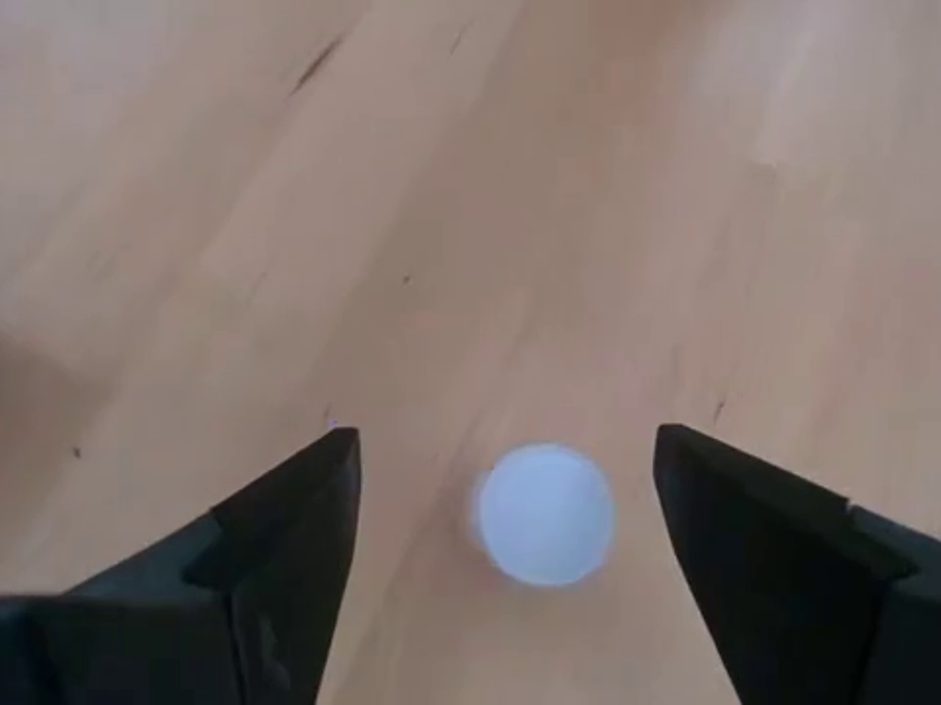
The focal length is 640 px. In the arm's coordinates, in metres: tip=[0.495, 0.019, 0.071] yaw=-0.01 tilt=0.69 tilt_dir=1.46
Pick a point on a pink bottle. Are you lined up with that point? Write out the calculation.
Pink bottle: pixel (544, 514)
Going straight down, the gripper lands at: (510, 473)
Error right in the picture: about 0.006 m
Error up in the picture: about -0.007 m
Picture right, in the arm's axes = (cos(yaw), sin(yaw)) = (cos(-0.01), sin(-0.01)) = (1.000, -0.010)
Picture up, in the arm's axes = (-sin(yaw), cos(yaw)) = (0.010, 1.000)
Move = error right * picture right + error up * picture up = 0.006 * (1.000, -0.010) + (-0.007) * (0.010, 1.000) = (0.006, -0.007) m
New position = tip + move = (0.495, 0.019) + (0.006, -0.007) = (0.501, 0.012) m
Length of the move = sqrt(0.006^2 + (-0.007)^2) = 0.009 m
Lined up (within 0.02 m)? 0.009 < 0.02, so yes
